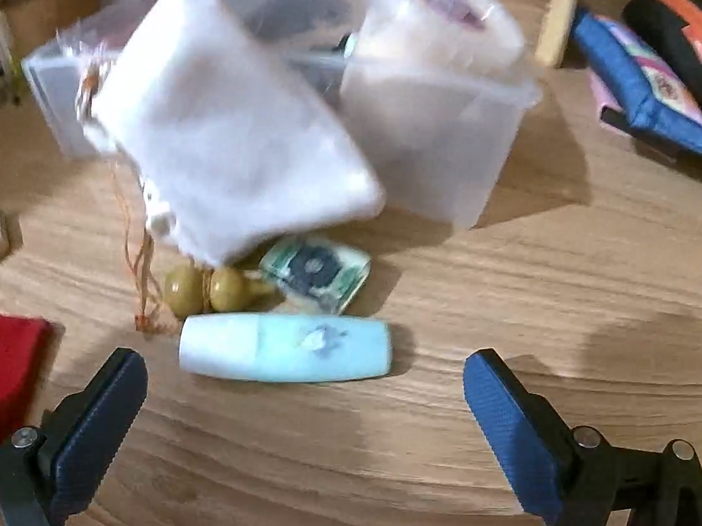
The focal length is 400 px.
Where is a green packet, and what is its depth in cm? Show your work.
Pixel: (315, 271)
Opposite edges: (297, 298), (328, 240)
Size in the image = √((328 - 297)² + (298 - 240)²) = 66 px
True size ≈ 2.5 cm
Distance = focal length · true size / size in the image = 400 · 2.5 / 66 = 15.2 cm
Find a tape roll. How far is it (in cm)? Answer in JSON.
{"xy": [437, 13], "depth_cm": 11.6}
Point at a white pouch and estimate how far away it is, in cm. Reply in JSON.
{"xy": [233, 154], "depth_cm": 12.8}
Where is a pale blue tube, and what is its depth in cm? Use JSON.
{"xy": [287, 349], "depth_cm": 12.5}
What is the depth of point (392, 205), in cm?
17.9
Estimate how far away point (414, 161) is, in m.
0.154
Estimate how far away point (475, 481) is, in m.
0.103
